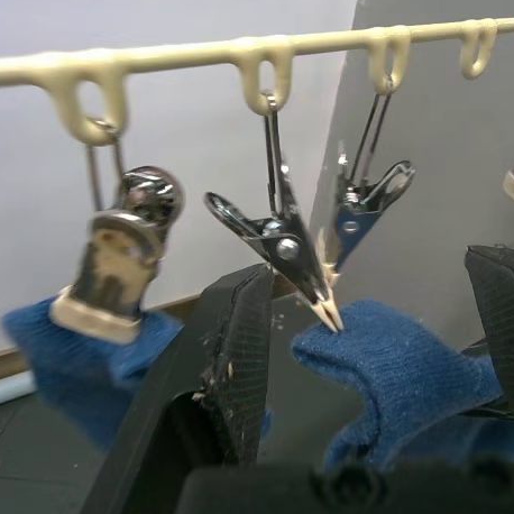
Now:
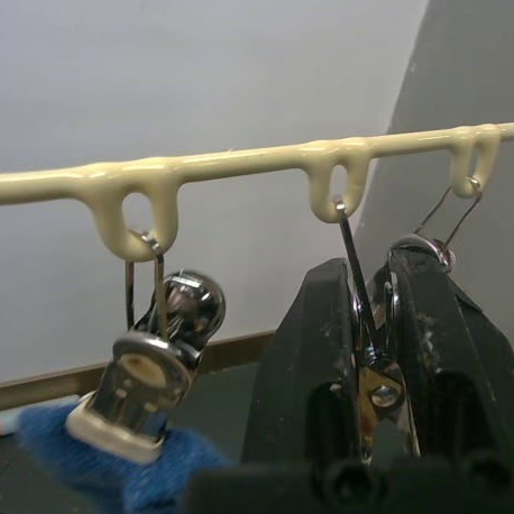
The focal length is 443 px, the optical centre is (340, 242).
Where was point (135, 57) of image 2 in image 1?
[68, 5]
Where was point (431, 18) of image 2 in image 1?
out of view
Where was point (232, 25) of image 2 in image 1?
out of view
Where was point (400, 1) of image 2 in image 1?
out of view
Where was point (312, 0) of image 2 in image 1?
out of view
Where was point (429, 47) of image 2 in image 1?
out of view
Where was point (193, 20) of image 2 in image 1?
out of view
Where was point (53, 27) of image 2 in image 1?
out of view
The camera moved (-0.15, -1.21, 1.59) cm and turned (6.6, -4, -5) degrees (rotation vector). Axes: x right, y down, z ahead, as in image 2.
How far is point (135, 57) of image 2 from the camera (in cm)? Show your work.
Same point in image 1: (68, 5)
Lens distortion: small
Corrected for the turn = (68, 5) rotated by (-6.6, 4, 5) degrees = (139, 55)
Shift in x = 139 - 135 = 4 px, too small to triangulate
Depth ≈ 63.5 cm
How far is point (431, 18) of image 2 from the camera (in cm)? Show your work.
Same point in image 1: out of view, so can't triangulate
Depth ≈ 80.3 cm
